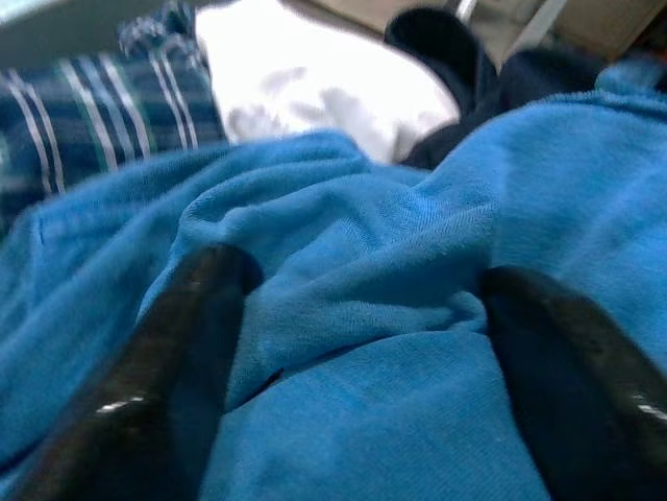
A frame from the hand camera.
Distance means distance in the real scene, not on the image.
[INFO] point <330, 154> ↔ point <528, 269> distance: 6.5 centimetres
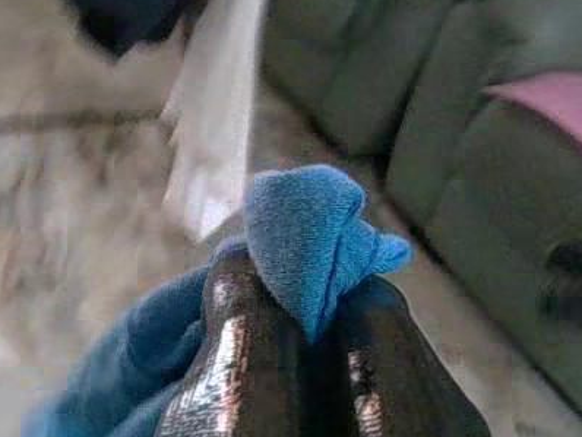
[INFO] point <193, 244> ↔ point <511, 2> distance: 69.8 centimetres
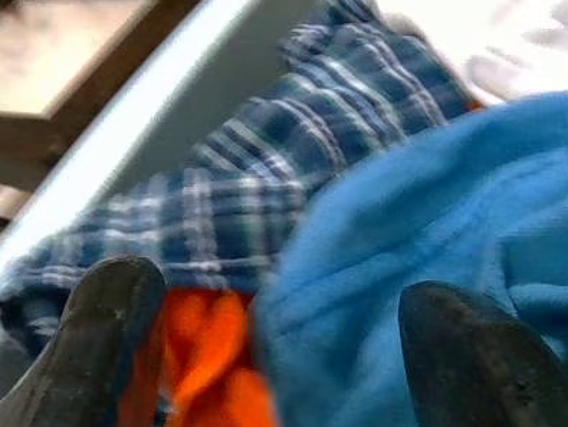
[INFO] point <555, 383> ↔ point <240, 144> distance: 12.9 centimetres
